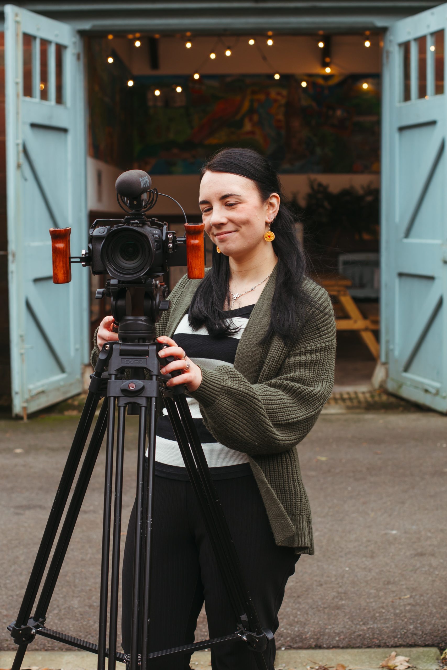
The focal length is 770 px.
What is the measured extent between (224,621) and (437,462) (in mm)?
3645

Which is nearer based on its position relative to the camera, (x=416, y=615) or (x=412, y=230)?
(x=416, y=615)

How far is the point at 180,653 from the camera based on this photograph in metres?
1.97

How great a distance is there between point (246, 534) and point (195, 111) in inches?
464

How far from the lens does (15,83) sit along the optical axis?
19.5 ft

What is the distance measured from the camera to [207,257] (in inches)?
348

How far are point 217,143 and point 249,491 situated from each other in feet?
38.4

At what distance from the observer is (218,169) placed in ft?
6.98

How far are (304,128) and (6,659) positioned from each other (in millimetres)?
11620

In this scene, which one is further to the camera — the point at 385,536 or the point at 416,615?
the point at 385,536

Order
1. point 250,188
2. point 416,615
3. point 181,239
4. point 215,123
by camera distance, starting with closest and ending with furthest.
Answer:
point 181,239
point 250,188
point 416,615
point 215,123

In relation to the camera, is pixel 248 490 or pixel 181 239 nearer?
pixel 181 239

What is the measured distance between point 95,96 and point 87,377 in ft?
12.9

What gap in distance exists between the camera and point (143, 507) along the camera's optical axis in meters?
1.73

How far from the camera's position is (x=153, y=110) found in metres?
13.1

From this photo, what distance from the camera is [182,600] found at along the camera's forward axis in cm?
213

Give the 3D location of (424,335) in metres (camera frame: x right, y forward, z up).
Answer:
(1.71, 6.57, -0.01)

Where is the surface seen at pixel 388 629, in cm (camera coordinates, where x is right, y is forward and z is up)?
(68, 320, -122)

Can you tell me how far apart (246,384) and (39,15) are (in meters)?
5.28

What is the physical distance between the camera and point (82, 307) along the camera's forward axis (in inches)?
276

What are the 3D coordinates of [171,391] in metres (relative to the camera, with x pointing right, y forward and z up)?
(-0.12, 1.82, -0.13)

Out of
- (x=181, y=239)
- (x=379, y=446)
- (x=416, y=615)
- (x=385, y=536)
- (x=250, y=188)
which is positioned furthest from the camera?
(x=379, y=446)

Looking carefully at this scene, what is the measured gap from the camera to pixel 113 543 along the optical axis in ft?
5.41
